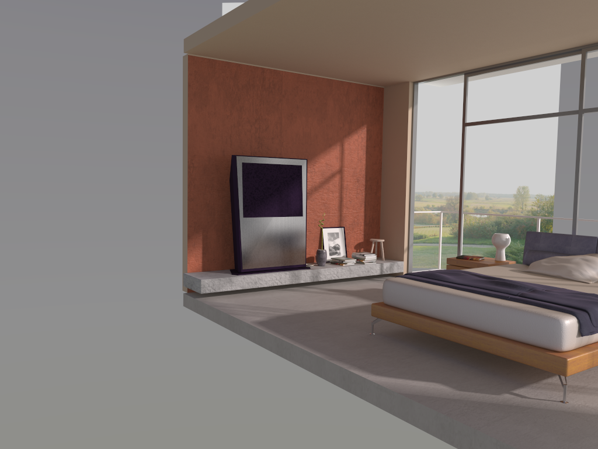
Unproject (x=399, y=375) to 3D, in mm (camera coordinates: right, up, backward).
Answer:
(779, -1167, -4003)

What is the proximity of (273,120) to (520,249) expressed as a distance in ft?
67.4

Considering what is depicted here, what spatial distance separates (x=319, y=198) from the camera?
8117 mm

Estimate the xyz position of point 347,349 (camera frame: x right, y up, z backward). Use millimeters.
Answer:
(431, -1116, -4637)

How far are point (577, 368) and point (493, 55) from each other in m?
4.39

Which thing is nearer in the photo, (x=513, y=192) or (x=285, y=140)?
(x=285, y=140)

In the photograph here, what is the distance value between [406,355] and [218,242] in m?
3.51

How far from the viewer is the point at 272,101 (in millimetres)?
7527

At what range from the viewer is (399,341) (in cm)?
490

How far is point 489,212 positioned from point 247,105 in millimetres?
20037

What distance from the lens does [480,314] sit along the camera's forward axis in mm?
4119

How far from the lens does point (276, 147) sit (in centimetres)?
762

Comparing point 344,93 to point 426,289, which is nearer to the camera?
point 426,289

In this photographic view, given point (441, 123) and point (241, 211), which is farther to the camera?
point (441, 123)

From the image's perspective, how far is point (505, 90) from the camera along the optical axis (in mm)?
24293

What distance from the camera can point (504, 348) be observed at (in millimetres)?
3907

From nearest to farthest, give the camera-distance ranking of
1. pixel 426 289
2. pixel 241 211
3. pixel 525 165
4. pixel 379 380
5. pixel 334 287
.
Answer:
pixel 379 380 → pixel 426 289 → pixel 241 211 → pixel 334 287 → pixel 525 165

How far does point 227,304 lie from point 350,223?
2.95 meters

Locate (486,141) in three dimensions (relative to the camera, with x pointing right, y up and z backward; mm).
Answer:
(8894, 3942, -24532)

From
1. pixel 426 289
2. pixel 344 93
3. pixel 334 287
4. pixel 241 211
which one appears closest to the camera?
pixel 426 289

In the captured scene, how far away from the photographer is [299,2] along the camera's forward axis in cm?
484

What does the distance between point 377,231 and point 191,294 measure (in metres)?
3.50

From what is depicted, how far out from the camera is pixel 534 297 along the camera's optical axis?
4110mm
